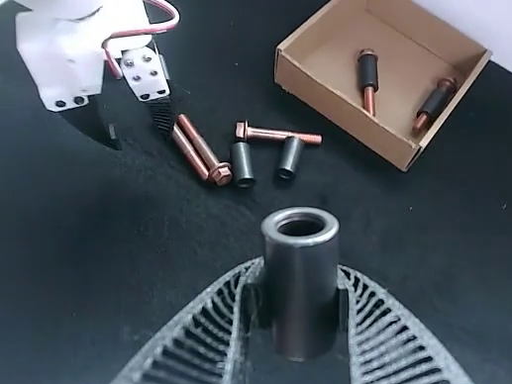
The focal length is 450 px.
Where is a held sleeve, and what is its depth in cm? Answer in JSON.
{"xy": [299, 255], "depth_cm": 11.2}
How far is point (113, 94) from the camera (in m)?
0.429
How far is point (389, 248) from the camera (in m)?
0.389
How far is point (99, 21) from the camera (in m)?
0.256
